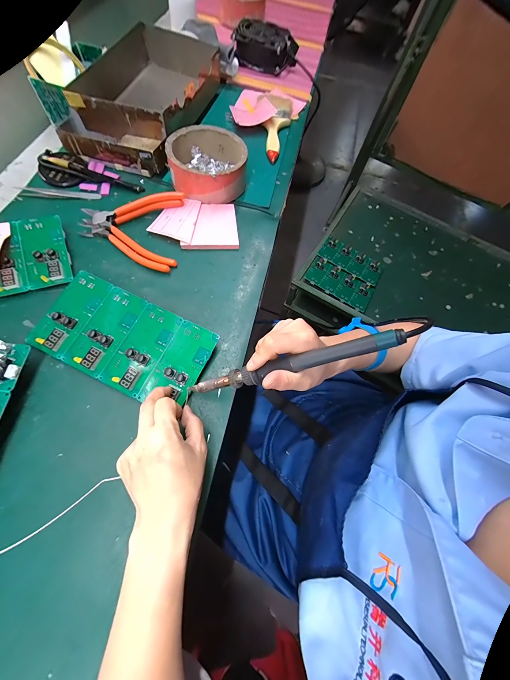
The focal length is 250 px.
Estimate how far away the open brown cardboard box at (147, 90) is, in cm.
44.9
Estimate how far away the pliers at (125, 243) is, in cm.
36.0
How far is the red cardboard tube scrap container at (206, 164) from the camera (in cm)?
40.1
